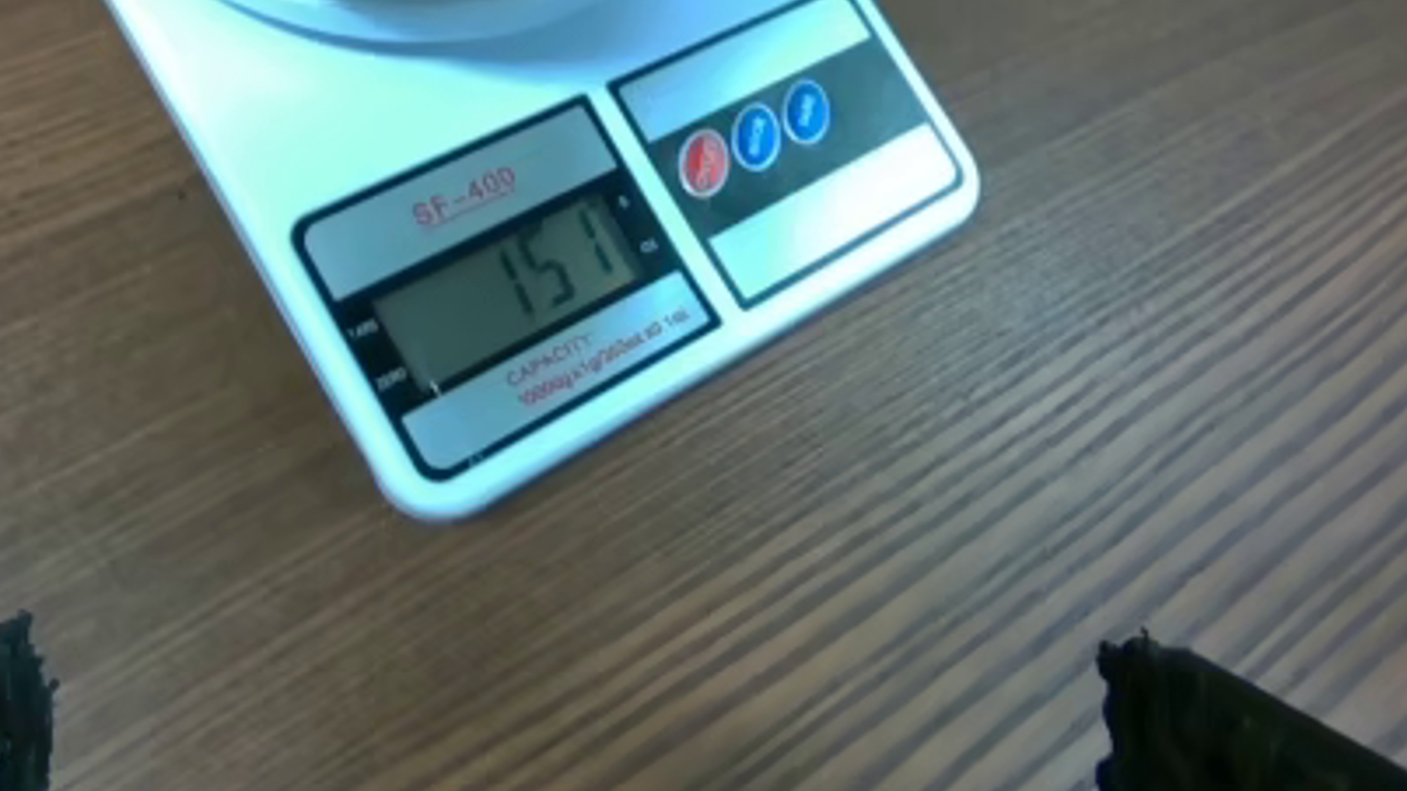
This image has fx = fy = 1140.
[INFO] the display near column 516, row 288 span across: 2.0 cm.
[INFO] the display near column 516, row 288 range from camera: 22.1 cm.
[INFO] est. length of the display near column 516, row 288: 5.0 cm.
